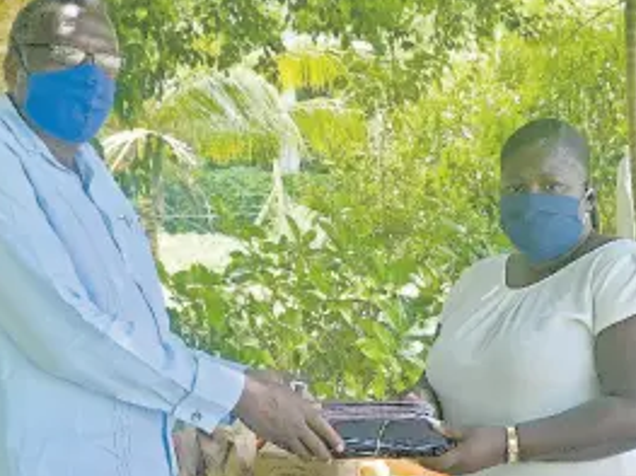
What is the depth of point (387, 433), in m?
2.369
